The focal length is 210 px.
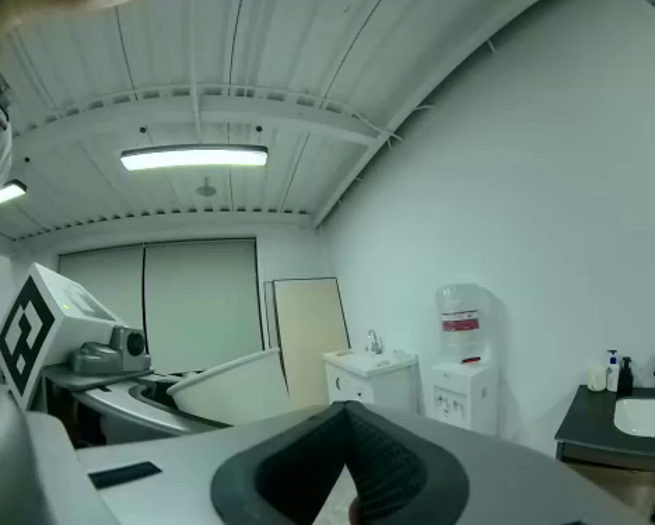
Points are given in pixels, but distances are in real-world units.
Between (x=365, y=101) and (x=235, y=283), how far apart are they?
2704mm

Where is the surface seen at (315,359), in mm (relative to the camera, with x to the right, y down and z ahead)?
(-158, 1169, 2402)

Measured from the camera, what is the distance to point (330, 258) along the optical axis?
307.7cm

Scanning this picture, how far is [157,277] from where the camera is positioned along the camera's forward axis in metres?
2.662

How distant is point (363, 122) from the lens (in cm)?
171.6

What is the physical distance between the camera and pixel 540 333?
687 mm

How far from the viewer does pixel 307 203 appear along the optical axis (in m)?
3.084

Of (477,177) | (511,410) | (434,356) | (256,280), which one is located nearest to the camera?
(511,410)

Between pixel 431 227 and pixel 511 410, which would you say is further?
pixel 431 227

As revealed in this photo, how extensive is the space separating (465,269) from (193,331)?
10.494ft

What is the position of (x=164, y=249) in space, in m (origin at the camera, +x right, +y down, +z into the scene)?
(-2.437, -0.259, 2.810)

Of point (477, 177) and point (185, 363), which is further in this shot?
point (185, 363)

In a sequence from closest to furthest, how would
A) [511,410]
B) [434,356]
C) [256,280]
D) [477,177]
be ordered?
[511,410] < [477,177] < [434,356] < [256,280]

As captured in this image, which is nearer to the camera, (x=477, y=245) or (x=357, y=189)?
(x=477, y=245)

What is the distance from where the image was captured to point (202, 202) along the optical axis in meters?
2.655

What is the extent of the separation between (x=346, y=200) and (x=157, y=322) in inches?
119.94

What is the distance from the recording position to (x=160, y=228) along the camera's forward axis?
2729mm

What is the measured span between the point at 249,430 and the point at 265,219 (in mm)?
3292

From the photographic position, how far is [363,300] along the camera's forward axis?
227.1 cm

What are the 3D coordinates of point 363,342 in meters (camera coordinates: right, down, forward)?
(0.403, 0.903, 2.262)

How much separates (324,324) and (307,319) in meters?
0.226

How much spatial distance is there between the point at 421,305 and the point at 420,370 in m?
0.527

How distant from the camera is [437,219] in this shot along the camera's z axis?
1.353 metres
